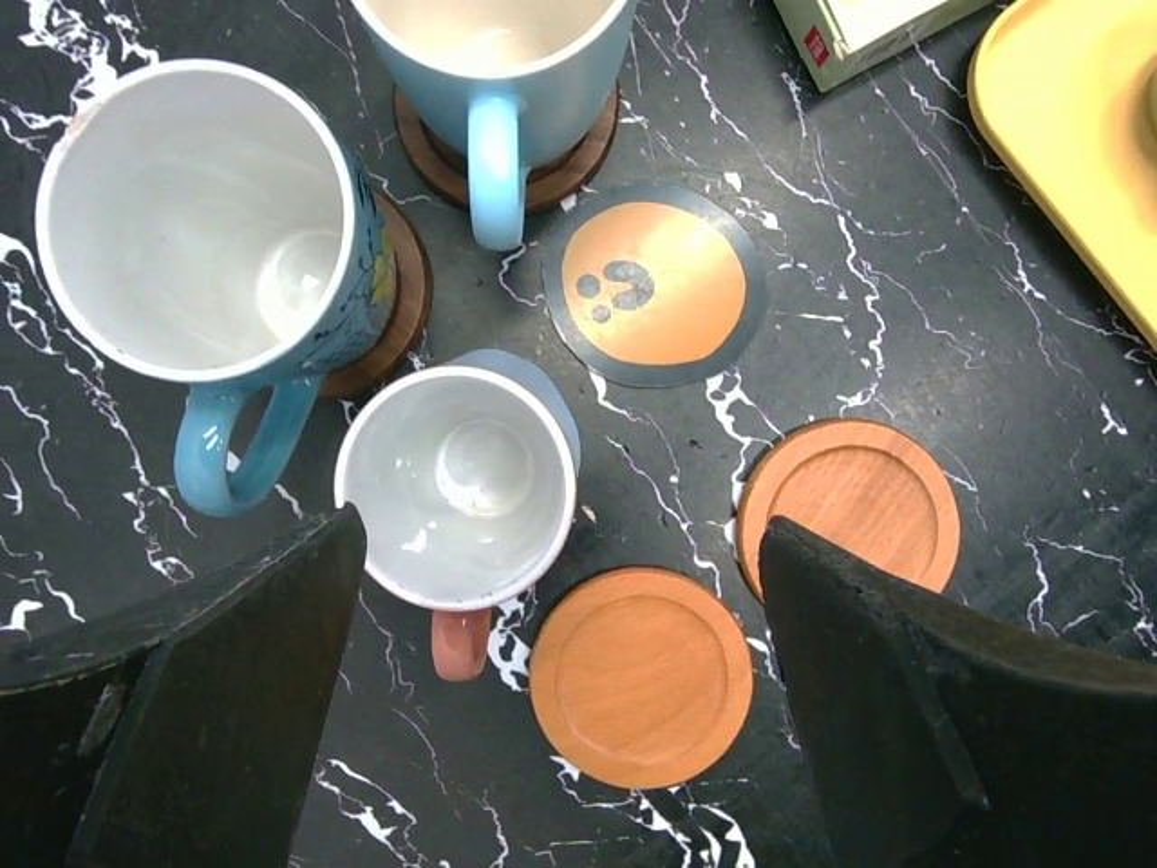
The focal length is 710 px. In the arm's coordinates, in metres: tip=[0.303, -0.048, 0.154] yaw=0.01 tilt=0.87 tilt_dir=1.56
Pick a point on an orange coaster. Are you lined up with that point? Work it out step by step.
Orange coaster: pixel (640, 660)
Where the gripper would land, going straight down: (555, 506)
Gap right in the picture ≈ 0.034 m
Gap up in the picture ≈ -0.070 m
Picture right, in the arm's axes = (cos(yaw), sin(yaw)) = (cos(0.01), sin(0.01)) = (1.000, 0.010)
Picture up, in the arm's axes = (-sin(yaw), cos(yaw)) = (-0.010, 1.000)
Move = gap right · picture right + gap up · picture up = 0.034 · (1.000, 0.010) + (-0.070) · (-0.010, 1.000) = (0.035, -0.070) m
New position = tip + move = (0.303, -0.048) + (0.035, -0.070) = (0.338, -0.118) m
Length of the move = √(0.035² + (-0.070)²) = 0.078 m
Lined up (within 0.02 m)? 0.078 ≥ 0.02, so no
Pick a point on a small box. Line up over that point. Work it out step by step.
Small box: pixel (841, 37)
Where the gripper would land, going straight down: (555, 506)
Gap right in the picture ≈ 0.102 m
Gap up in the picture ≈ 0.163 m
Picture right, in the arm's axes = (cos(yaw), sin(yaw)) = (cos(0.01), sin(0.01)) = (1.000, 0.010)
Picture up, in the arm's axes = (-sin(yaw), cos(yaw)) = (-0.010, 1.000)
Move = gap right · picture right + gap up · picture up = 0.102 · (1.000, 0.010) + 0.163 · (-0.010, 1.000) = (0.100, 0.164) m
New position = tip + move = (0.303, -0.048) + (0.100, 0.164) = (0.403, 0.116) m
Length of the move = √(0.100² + 0.164²) = 0.192 m
Lined up before the move (within 0.02 m)? 0.192 ≥ 0.02, so no
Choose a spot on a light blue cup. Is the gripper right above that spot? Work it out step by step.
Light blue cup: pixel (219, 257)
Where the gripper would land, going straight down: (555, 506)
Gap right in the picture ≈ -0.119 m
Gap up in the picture ≈ 0.082 m
Picture right, in the arm's axes = (cos(yaw), sin(yaw)) = (cos(0.01), sin(0.01)) = (1.000, 0.010)
Picture up, in the arm's axes = (-sin(yaw), cos(yaw)) = (-0.010, 1.000)
Move = gap right · picture right + gap up · picture up = -0.119 · (1.000, 0.010) + 0.082 · (-0.010, 1.000) = (-0.120, 0.081) m
New position = tip + move = (0.303, -0.048) + (-0.120, 0.081) = (0.183, 0.033) m
Length of the move = √((-0.120)² + 0.081²) = 0.145 m
Lined up (within 0.02 m)? 0.145 ≥ 0.02, so no
